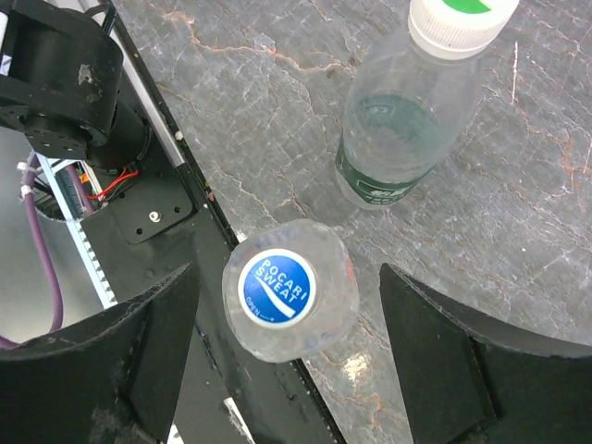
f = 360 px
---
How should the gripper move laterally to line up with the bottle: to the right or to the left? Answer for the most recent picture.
right
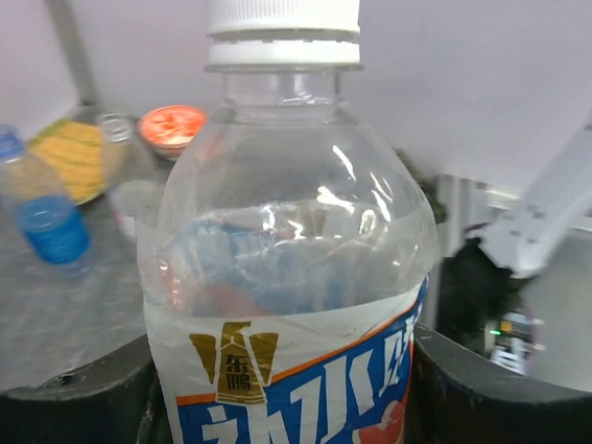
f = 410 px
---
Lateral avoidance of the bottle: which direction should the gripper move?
right
